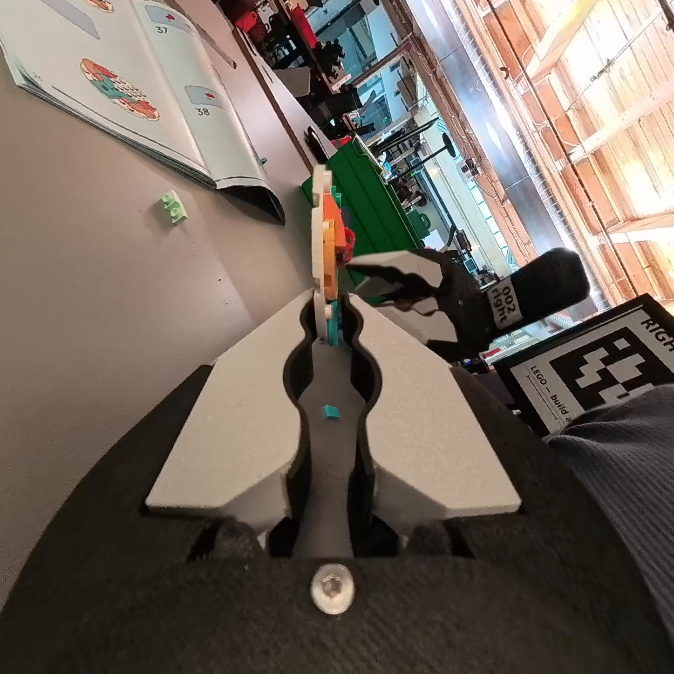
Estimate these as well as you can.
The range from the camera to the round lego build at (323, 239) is 10.7 centimeters.
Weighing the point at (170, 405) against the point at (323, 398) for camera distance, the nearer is the point at (170, 405).
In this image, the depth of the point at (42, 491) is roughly 9.3 centimeters.
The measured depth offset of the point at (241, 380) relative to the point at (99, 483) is 2.3 centimeters.
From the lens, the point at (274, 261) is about 30.8 centimeters away.
